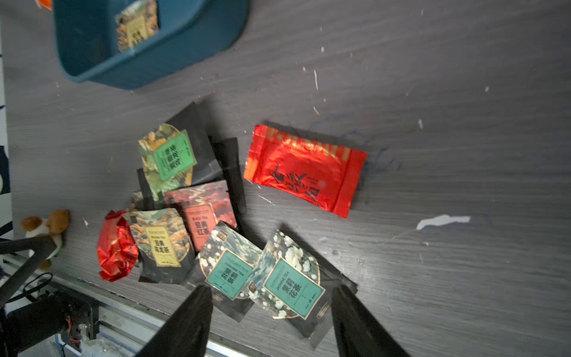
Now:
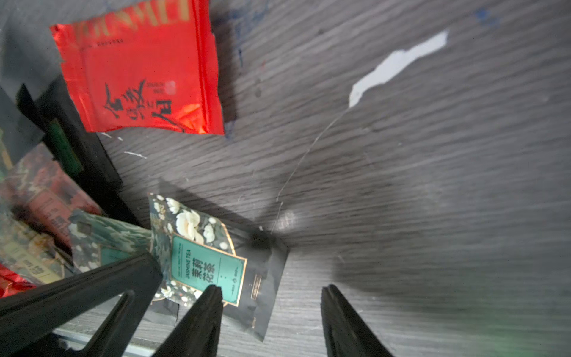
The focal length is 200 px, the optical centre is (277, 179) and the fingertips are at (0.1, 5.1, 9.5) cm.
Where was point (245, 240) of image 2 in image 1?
[329, 277]
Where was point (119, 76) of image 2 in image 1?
[289, 165]
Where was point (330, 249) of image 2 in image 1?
[384, 300]
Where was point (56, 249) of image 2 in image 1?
[188, 241]
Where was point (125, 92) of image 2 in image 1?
[289, 174]
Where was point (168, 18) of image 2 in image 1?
[335, 156]
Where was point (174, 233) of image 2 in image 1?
[281, 258]
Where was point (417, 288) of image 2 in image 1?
[432, 338]
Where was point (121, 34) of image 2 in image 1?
[302, 149]
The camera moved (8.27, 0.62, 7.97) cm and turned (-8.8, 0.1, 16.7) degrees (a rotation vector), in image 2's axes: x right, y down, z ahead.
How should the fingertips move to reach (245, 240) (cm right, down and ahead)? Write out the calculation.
In image 1: (329, 277)
Lens distortion: small
With the camera's turn undone = (329, 277) rotated by (8.8, -0.1, -16.7) degrees = (346, 224)
Disparity in x = 346 − 245 = 101 px
Pixels from centre = 346 − 277 = 69 px
Depth = (focal length × move right − pixels from centre × move ahead) ÷ disparity = (200 × 8.27 − 69 × 7.97) ÷ 101 = (1654 − 549.93) ÷ 101 = 1104.07 ÷ 101 = 10.9 cm
Right of the camera ≈ -1.7 cm
Down from the camera ≈ 3.1 cm
Offset = (right, down, depth) − fingertips = (-1.7, 3.1, 10.9) − (0.1, 5.1, 9.5) = (-1.8, -2.0, 1.4) cm
If I closed now, would that point be between the fingertips? no
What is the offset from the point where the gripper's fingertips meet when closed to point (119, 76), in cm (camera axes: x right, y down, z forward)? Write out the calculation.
In image 1: (289, 165)
Lens distortion: small
With the camera's turn undone = (289, 165) rotated by (8.8, -0.1, -16.7) degrees = (280, 131)
Disparity in x = 280 − 119 = 161 px
Pixels from centre = 280 − 277 = 3 px
Depth = (focal length × move right − pixels from centre × move ahead) ÷ disparity = (200 × 8.27 − 3 × 7.97) ÷ 161 = (1654 − 23.91) ÷ 161 = 1630.09 ÷ 161 = 10.1 cm
Right of the camera ≈ -8.0 cm
Down from the camera ≈ -4.9 cm
Offset = (right, down, depth) − fingertips = (-8.0, -4.9, 10.1) − (0.1, 5.1, 9.5) = (-8.1, -10.0, 0.6) cm
If I closed now, would that point be between the fingertips? no
